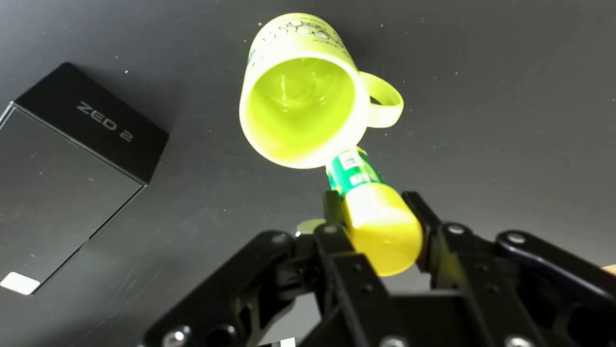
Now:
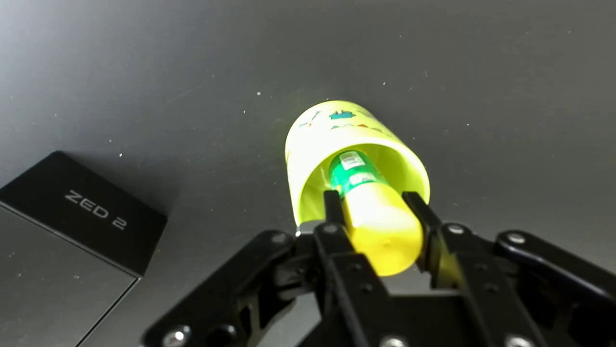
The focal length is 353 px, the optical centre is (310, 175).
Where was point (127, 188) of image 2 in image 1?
[132, 104]
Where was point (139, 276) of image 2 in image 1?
[145, 184]
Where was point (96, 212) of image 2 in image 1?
[105, 124]
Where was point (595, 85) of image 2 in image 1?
[585, 45]
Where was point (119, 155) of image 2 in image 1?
[125, 72]
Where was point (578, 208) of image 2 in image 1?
[547, 160]
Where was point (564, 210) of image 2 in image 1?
[534, 161]
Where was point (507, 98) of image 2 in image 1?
[498, 50]
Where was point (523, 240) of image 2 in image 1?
on the gripper
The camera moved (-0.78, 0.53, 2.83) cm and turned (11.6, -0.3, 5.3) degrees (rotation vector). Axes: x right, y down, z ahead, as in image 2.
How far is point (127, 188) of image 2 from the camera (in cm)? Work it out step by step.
Match in image 1: (132, 104)
Lens distortion: small
With the camera's turn undone = (132, 104) rotated by (-11.6, 0.3, -5.3) degrees = (135, 193)
Parallax in x = 135 - 127 = 8 px, too small to triangulate
Estimated depth: about 29.7 cm
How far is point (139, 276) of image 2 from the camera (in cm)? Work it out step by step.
Match in image 1: (145, 184)
Lens distortion: small
With the camera's turn undone = (145, 184) rotated by (-11.6, 0.3, -5.3) degrees = (147, 272)
Parallax in x = 147 - 139 = 8 px, too small to triangulate
Estimated depth: about 24.2 cm
